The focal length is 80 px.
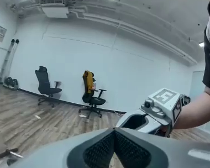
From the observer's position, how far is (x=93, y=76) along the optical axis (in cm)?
282.9

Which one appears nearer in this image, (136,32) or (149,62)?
(136,32)

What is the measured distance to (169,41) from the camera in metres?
2.658

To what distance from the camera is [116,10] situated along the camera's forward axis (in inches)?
91.08

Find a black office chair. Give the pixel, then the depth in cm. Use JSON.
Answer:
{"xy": [47, 88], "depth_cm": 234.6}

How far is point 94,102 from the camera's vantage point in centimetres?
235.9

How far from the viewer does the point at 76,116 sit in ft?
7.095

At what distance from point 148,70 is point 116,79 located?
1320 millimetres

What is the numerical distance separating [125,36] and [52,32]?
9.355 feet

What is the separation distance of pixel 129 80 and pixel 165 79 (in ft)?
5.482

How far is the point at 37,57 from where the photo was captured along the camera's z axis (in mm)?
2696

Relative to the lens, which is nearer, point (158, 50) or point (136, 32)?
point (136, 32)

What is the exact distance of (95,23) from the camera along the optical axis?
9.270 feet

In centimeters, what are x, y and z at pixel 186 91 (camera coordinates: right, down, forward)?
(394.5, 35.6, 303.1)

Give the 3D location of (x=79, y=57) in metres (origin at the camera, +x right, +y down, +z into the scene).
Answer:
(-0.876, -0.913, 2.805)

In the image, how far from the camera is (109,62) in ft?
9.412

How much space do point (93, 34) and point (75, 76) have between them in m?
1.632
